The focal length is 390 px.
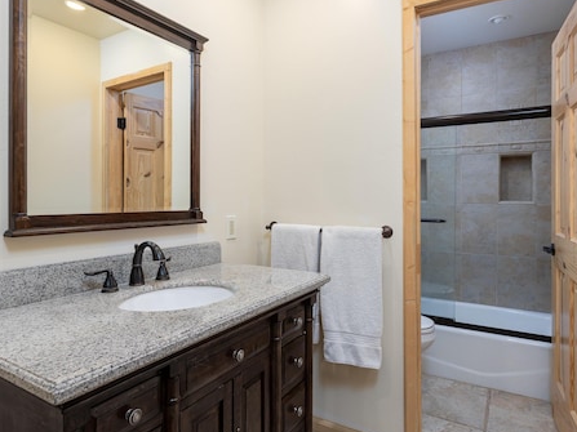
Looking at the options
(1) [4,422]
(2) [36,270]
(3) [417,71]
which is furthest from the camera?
(3) [417,71]

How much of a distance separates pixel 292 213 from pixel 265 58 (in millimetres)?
906

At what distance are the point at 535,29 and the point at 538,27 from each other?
27mm

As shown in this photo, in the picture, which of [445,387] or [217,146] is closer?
[217,146]

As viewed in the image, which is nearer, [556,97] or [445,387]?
[556,97]

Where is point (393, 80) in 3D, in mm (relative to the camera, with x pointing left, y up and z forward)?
(-491, 641, 1797)

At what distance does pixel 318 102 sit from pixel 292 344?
1213 millimetres

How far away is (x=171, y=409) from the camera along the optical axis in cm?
93

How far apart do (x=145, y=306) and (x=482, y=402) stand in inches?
82.2

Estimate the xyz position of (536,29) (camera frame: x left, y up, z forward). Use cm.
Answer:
(-183, 139, 283)

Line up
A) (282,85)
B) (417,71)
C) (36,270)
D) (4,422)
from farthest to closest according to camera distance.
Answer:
(282,85) → (417,71) → (36,270) → (4,422)

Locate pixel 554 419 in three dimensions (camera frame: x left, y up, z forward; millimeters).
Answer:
(-1431, -1094, 2158)

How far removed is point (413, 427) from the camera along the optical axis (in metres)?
1.83

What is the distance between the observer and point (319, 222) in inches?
79.3

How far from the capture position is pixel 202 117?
1803 mm

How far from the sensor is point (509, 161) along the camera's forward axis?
10.6 feet

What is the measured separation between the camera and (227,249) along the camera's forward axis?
77.6 inches

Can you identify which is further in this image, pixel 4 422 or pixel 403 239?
pixel 403 239

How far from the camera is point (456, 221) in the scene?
3.35m

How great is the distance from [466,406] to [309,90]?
6.64ft

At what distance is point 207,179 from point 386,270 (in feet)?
3.16

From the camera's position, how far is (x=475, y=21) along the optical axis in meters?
2.68

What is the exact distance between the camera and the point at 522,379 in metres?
2.43
